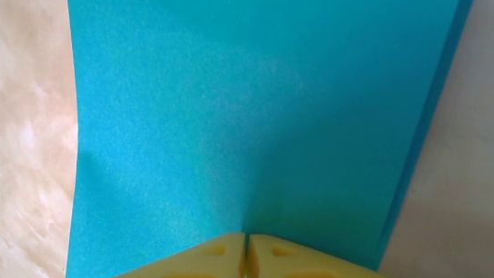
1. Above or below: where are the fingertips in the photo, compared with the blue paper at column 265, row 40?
Below
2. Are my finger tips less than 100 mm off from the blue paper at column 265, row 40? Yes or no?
Yes
